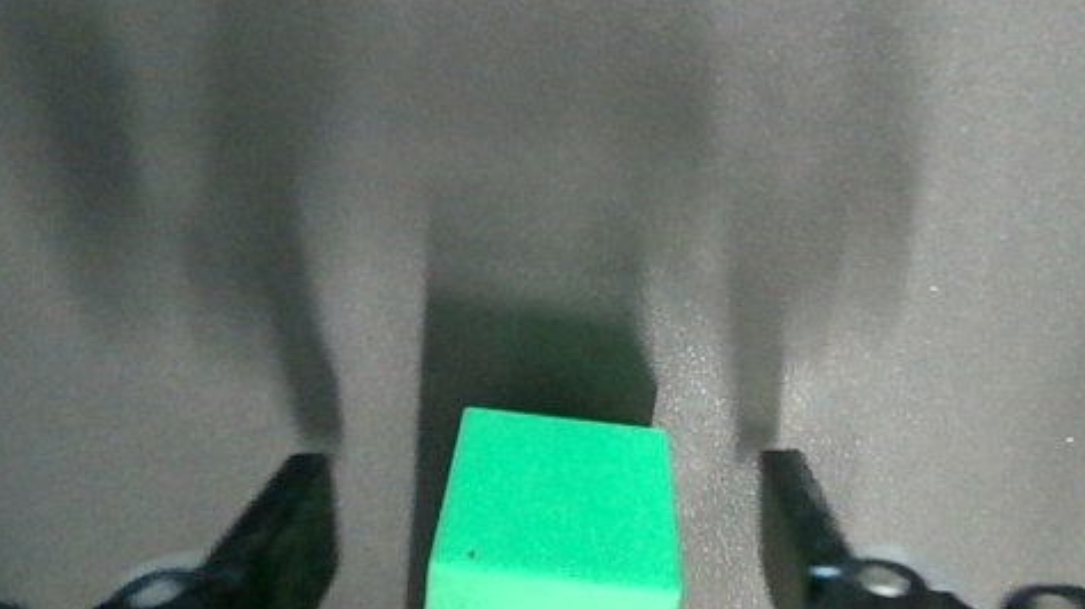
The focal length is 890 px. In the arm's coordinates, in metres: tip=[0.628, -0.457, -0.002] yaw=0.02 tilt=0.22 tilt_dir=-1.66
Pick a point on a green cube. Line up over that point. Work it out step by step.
Green cube: at (555, 566)
Going straight down, the gripper lands at: (548, 523)
Gap right in the image ≈ 0.005 m
Gap up in the image ≈ 0.023 m (as if seen from straight overhead; perspective puts the point's pixel below the landing spot)
Image right, in the arm's axes = (cos(yaw), sin(yaw)) = (cos(0.02), sin(0.02)) = (1.000, 0.020)
Image up, in the arm's axes = (-sin(yaw), cos(yaw)) = (-0.020, 1.000)
Move = gap right · image right + gap up · image up = 0.005 · (1.000, 0.020) + 0.023 · (-0.020, 1.000) = (0.005, 0.023) m
Goal = tip + move = (0.628, -0.457) + (0.005, 0.023) = (0.633, -0.434) m
Length of the move = √(0.005² + 0.023²) = 0.024 m
Lined up to begin with (within 0.02 m)? 0.024 ≥ 0.02, so no
